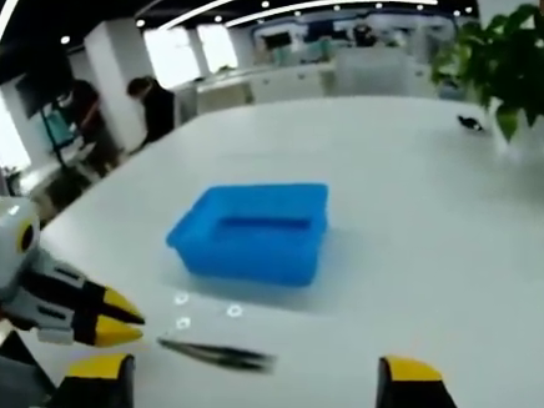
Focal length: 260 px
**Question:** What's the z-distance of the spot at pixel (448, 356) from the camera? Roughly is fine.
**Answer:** roughly 16 centimetres

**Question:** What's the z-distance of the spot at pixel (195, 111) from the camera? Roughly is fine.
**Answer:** roughly 189 centimetres

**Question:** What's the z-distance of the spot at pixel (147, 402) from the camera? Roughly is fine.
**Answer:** roughly 17 centimetres

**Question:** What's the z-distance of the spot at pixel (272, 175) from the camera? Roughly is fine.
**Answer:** roughly 49 centimetres

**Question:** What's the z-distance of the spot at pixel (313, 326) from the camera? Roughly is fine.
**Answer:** roughly 22 centimetres

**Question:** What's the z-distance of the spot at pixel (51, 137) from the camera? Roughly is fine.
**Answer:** roughly 123 centimetres

